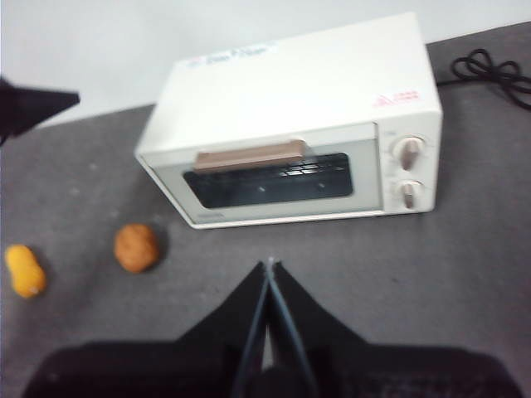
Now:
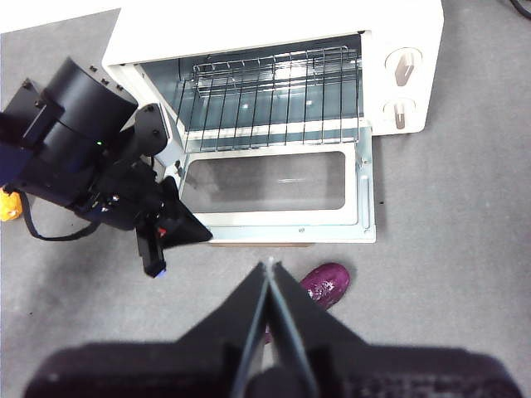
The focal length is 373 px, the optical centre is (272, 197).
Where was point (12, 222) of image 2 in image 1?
[34, 302]
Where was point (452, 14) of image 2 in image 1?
[452, 105]
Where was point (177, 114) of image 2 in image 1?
[195, 194]
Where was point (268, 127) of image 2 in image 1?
[283, 204]
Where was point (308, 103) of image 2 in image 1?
[320, 184]
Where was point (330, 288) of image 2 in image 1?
hidden
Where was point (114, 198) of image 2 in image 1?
moved
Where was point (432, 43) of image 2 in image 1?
[431, 132]
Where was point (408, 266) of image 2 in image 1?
hidden
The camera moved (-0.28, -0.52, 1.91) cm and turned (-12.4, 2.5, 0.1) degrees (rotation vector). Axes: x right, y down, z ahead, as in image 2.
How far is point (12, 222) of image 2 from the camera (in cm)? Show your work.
In image 1: (34, 302)
Lens distortion: small
Corrected for the turn = (34, 302) rotated by (12.4, -2.5, -0.1) degrees = (20, 221)
Disparity in x = 20 − 12 = 8 px, too small to triangulate
Depth by eye ≈ 60.6 cm
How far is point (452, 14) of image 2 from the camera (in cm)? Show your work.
In image 1: (452, 105)
Lens distortion: small
Corrected for the turn = (452, 105) rotated by (12.4, -2.5, -0.1) degrees = (446, 16)
Disparity in x = 446 − 452 = -6 px, too small to triangulate
Depth by eye ≈ 60.7 cm
